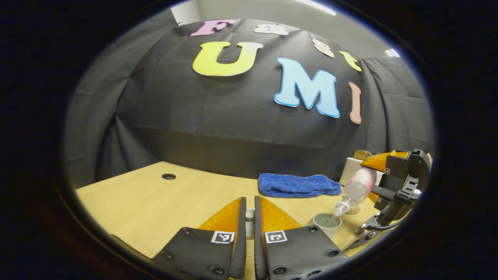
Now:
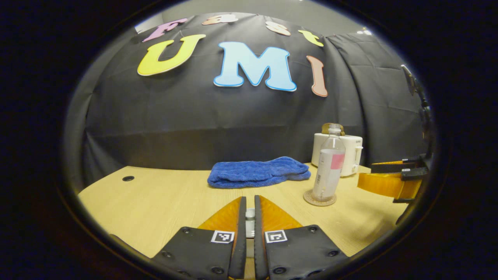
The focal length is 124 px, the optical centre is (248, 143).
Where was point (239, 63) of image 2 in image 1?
[296, 84]
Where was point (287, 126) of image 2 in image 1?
[327, 148]
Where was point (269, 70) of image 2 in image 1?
[320, 94]
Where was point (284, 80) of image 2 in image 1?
[331, 106]
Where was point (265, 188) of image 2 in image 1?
[308, 199]
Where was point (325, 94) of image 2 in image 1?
[359, 121]
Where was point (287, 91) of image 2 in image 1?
[332, 117]
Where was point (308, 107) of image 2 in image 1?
[345, 132]
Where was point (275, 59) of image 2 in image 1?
[325, 84]
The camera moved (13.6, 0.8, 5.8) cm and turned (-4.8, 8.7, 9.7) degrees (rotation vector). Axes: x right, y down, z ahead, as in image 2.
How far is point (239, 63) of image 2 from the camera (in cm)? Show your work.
In image 1: (296, 84)
Lens distortion: too large to triangulate
Depth ≈ 46.0 cm
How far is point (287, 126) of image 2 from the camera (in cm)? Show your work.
In image 1: (327, 148)
Lens distortion: too large to triangulate
Depth ≈ 55.0 cm
